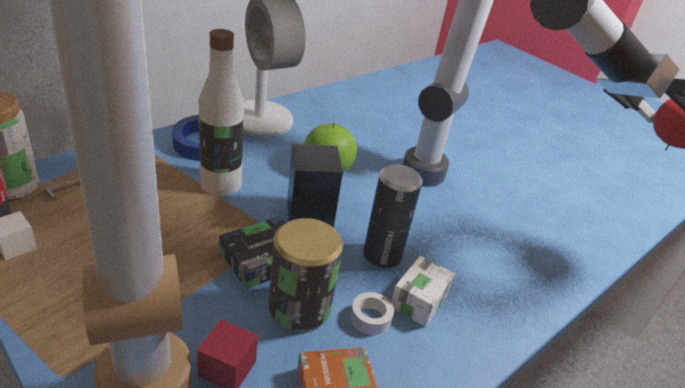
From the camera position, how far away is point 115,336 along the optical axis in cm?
44.8

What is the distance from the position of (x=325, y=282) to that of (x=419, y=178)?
177 mm

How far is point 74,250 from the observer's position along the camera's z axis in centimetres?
67.8

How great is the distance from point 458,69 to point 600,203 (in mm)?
355

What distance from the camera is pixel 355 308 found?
63.9 cm

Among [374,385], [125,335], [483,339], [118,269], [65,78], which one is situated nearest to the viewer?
[65,78]

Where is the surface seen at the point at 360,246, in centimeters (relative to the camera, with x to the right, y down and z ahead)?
(2.5, 7.2, 75.3)

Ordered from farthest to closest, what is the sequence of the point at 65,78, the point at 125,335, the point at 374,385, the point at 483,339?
the point at 483,339, the point at 374,385, the point at 125,335, the point at 65,78

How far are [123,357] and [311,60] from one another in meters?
0.98

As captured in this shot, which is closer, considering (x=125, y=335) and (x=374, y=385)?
(x=125, y=335)

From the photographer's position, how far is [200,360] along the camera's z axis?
1.787ft

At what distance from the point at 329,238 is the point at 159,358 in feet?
0.67

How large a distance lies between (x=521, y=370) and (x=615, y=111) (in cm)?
79.8

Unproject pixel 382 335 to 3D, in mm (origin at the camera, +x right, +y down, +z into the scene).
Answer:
(46, 163, 636)

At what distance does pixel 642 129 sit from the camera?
116.7 centimetres

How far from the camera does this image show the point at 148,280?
440 mm

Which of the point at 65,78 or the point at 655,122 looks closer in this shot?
the point at 65,78

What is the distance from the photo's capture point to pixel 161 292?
450 mm

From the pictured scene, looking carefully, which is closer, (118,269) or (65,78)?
(65,78)

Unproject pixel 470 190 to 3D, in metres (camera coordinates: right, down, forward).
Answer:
(0.208, -0.006, 0.898)

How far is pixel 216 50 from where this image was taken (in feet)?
2.25

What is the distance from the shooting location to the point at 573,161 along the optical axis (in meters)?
1.02

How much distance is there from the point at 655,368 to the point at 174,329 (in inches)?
56.97
